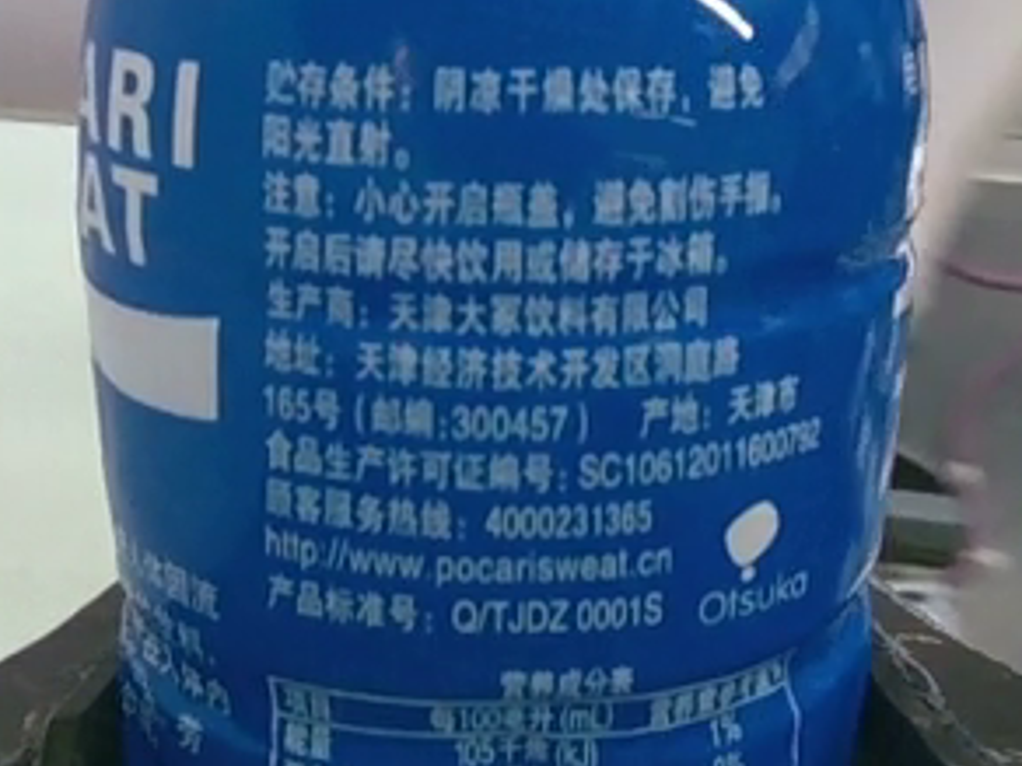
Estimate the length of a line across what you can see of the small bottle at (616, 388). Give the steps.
Real span ≈ 5.7 cm
Edge pixels: (99, 388), (897, 388)
Span in pixels = 897 - 99 = 798 px
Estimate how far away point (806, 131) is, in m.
0.084
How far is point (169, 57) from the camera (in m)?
0.082
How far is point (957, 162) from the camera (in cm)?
46.6
